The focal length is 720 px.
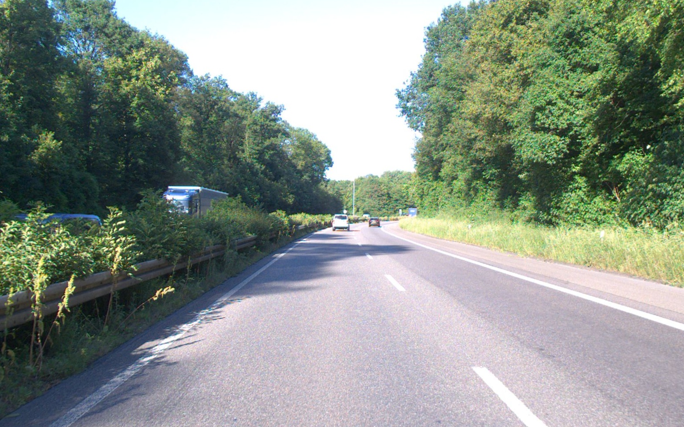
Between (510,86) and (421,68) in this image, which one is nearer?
(510,86)

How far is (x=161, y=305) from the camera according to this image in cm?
1160

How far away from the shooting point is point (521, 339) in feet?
30.2

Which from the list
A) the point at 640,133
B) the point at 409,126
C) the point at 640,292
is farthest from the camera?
the point at 409,126

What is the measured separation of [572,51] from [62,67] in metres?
38.0

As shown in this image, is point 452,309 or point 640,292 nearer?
point 452,309

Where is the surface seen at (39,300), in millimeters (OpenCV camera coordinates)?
(-2867, 782, 6810)

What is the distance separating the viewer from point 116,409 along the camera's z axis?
19.0ft

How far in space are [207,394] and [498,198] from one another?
48467 millimetres

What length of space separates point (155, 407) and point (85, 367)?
1.67 m

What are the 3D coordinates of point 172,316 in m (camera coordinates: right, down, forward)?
(-2.62, 1.52, 11.09)

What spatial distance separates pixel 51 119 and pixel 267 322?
4968cm

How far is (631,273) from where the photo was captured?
64.3ft

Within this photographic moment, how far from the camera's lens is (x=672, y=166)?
23543mm

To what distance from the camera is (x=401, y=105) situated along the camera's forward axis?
77.8 meters

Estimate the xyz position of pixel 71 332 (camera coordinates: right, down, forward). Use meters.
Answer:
(-3.04, 1.28, 8.06)

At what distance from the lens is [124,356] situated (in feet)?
25.8

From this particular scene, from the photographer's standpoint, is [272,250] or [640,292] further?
[272,250]

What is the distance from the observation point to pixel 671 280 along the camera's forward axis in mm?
17253

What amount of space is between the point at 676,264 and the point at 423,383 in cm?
1278

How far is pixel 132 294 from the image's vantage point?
11.5 m

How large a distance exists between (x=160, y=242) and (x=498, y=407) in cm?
830

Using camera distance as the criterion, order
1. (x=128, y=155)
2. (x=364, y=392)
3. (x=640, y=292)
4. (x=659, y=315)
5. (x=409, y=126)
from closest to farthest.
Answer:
(x=364, y=392)
(x=659, y=315)
(x=640, y=292)
(x=128, y=155)
(x=409, y=126)
